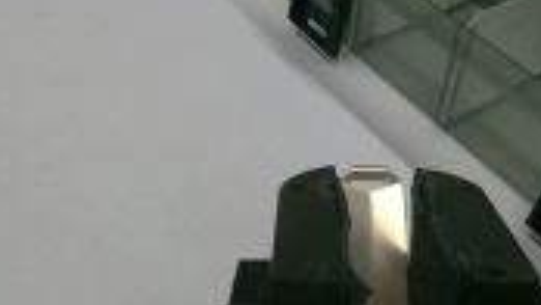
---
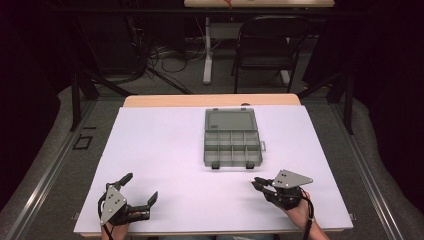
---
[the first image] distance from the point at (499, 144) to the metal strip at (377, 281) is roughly 12.6 cm
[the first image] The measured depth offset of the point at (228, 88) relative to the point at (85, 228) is 4.3 cm.
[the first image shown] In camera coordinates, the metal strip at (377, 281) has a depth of 8.8 cm.
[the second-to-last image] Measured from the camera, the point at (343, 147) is 21.6 cm away.
